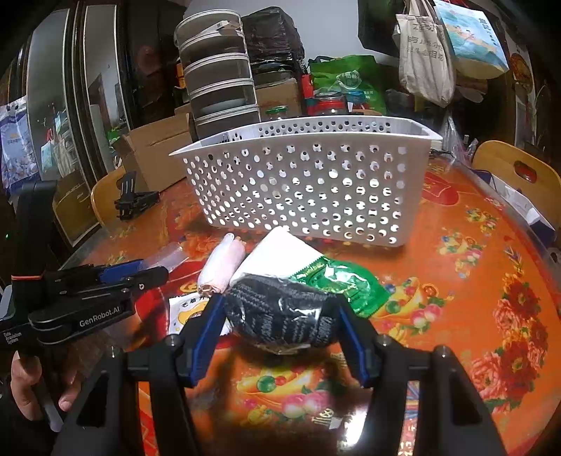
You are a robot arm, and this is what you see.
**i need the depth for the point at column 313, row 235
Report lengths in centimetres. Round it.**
23 centimetres

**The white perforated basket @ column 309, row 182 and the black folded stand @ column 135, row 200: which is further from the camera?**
the black folded stand

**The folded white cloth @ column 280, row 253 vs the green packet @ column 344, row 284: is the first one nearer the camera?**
no

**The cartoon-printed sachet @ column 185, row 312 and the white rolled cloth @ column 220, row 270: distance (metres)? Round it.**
0.05 metres

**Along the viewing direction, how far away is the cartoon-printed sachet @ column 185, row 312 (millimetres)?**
176 millimetres

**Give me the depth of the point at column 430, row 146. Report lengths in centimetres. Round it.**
12 centimetres

